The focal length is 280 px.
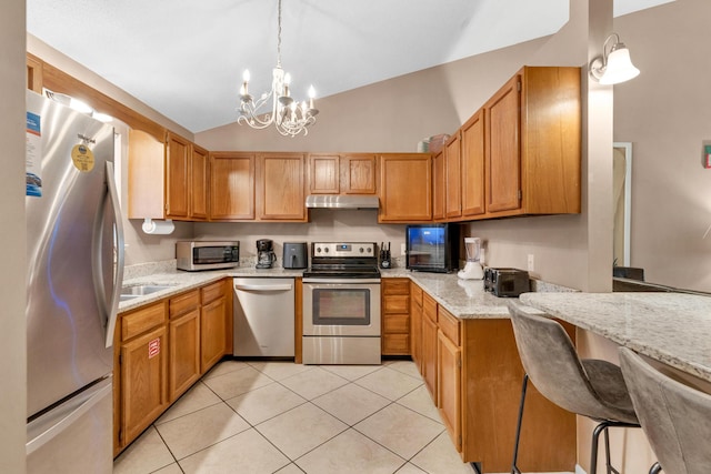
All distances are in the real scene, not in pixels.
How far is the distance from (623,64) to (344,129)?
2688mm

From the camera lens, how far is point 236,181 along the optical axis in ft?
10.6

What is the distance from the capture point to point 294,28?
225 centimetres

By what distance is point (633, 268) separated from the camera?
1.50 m

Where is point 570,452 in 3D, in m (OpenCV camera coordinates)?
(1.14, 1.14, 1.50)

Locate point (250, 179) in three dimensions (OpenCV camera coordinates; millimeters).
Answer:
(-1194, -657, 3232)

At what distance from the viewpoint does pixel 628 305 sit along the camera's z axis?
3.74 ft

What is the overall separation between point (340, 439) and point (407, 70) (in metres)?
3.70

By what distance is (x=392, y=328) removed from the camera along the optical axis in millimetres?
2871

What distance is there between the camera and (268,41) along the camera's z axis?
2.32 metres

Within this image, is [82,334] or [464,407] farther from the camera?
[464,407]

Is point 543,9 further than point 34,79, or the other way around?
point 543,9

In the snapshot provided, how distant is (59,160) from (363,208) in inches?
99.2

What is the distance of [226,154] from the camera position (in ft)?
10.5

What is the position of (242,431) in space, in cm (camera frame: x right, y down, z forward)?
(-73, 127, 185)

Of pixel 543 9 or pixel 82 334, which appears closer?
pixel 82 334

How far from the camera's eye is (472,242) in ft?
8.89

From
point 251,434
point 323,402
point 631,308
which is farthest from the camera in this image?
point 323,402

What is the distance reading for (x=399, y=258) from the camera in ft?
11.6

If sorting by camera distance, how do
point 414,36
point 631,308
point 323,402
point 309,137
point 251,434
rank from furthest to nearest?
1. point 309,137
2. point 414,36
3. point 323,402
4. point 251,434
5. point 631,308

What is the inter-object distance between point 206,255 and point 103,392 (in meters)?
1.81

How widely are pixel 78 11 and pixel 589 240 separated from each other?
3.04 metres

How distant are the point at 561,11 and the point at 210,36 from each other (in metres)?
2.60
